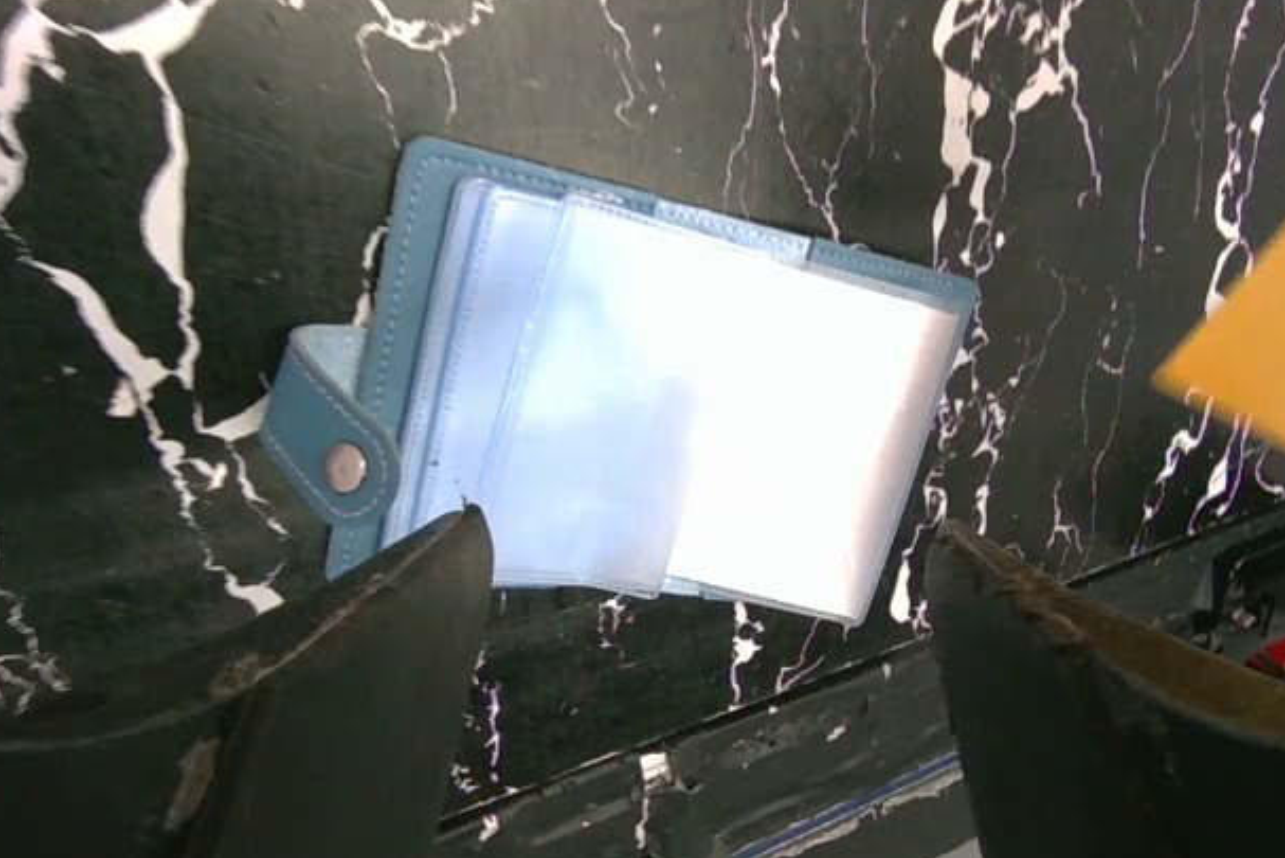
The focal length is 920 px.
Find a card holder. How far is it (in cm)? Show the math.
Position in the image: (682, 414)
Edges: (560, 586), (663, 198)
Size in the image = √((663 - 560)² + (586 - 198)²) = 401 px
Actual size ≈ 9.9 cm
Depth = focal length × actual size / size in the image = 920 × 9.9 / 401 = 22.7 cm
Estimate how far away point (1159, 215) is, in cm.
31.0
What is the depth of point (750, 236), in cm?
22.7
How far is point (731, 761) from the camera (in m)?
0.308
